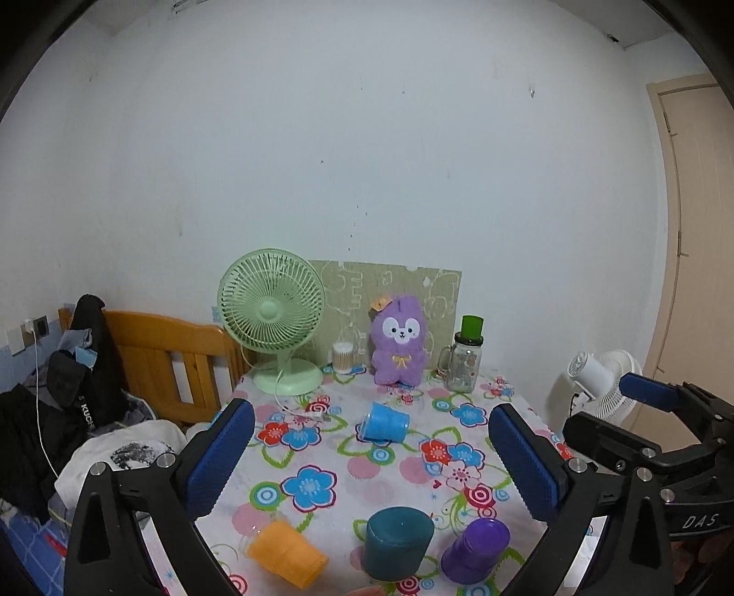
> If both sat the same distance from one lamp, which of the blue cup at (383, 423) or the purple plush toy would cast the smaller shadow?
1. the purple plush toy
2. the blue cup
2
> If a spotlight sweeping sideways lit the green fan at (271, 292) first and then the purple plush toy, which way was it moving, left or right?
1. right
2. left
1
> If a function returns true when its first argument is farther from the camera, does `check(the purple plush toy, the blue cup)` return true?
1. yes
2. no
1
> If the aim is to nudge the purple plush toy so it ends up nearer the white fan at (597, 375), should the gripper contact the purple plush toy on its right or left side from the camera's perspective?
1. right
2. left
2
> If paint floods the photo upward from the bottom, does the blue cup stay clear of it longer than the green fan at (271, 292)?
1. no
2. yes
1
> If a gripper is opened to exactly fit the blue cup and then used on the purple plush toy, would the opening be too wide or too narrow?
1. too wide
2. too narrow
2
